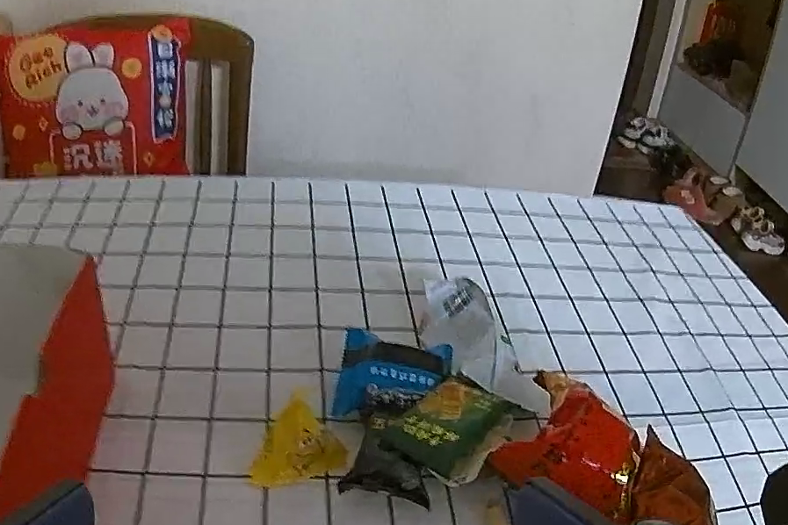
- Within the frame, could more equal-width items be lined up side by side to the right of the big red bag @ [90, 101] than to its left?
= yes
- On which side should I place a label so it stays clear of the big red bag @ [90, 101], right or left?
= right
